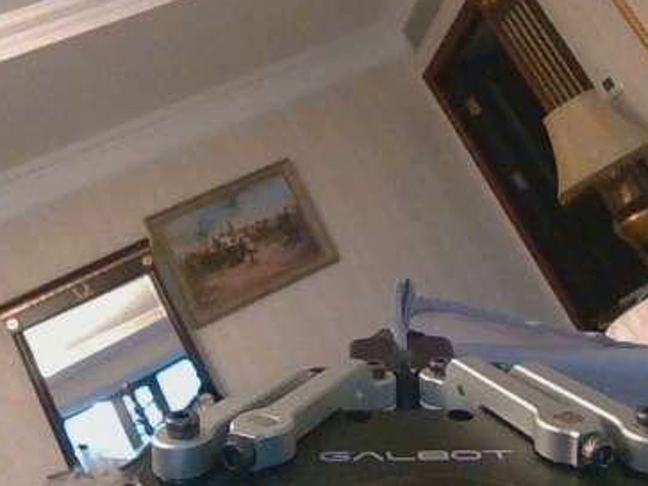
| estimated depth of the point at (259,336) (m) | 3.56 |
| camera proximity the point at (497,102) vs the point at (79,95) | point at (79,95) |
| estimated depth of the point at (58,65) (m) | 2.91 |
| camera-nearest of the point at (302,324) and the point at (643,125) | point at (643,125) |
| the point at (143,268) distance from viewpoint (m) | 3.52 |
